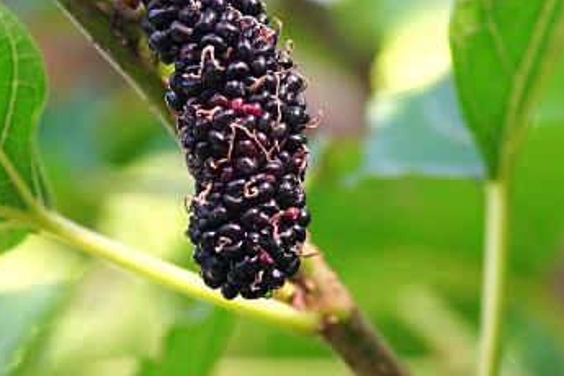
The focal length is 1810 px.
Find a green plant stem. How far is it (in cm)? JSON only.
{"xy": [174, 273], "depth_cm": 17.1}
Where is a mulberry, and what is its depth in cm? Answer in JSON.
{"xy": [234, 128], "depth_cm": 15.5}
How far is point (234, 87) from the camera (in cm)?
15.6
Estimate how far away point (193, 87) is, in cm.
15.6
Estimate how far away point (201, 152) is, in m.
0.155
